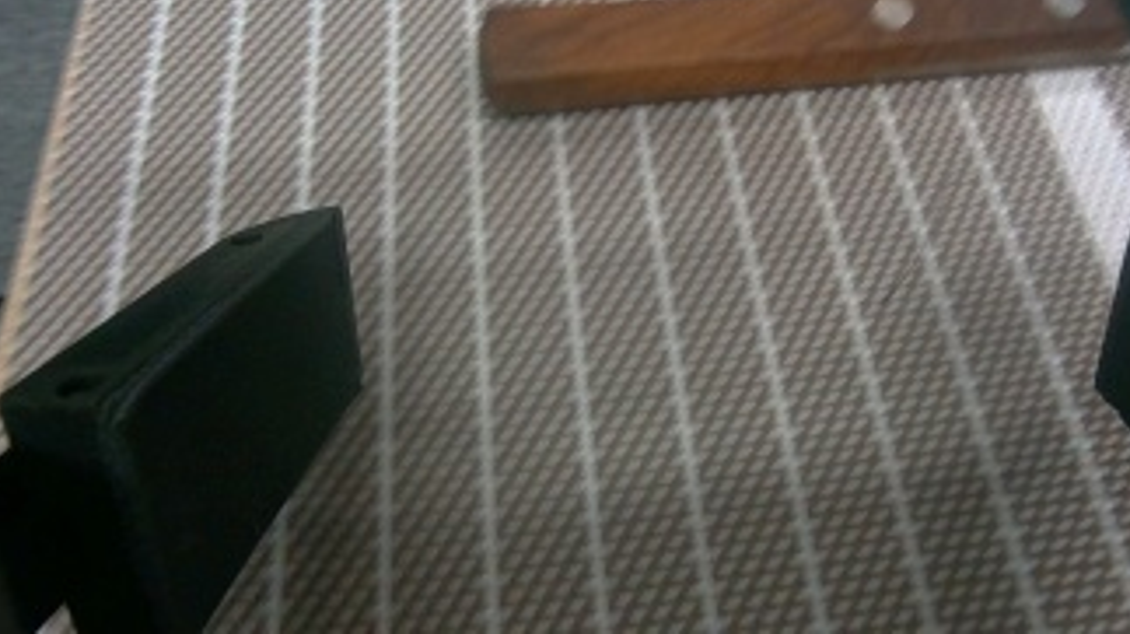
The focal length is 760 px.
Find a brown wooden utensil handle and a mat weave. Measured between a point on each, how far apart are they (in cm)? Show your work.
Brown wooden utensil handle: at (687, 47), depth: about 10.9 cm
Mat weave: at (732, 415), depth: about 9.9 cm
Offset in the image plane: about 5.0 cm
Depth offset = 10.9 - 9.9 = 1.0 cm
Total distance = sqrt(offset in the image plane^2 + depth offset^2) = sqrt(5.0^2 + 1.0^2) = 5.1 cm
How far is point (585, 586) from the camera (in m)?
0.090
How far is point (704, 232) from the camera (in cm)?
11.0
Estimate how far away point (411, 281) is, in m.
0.106
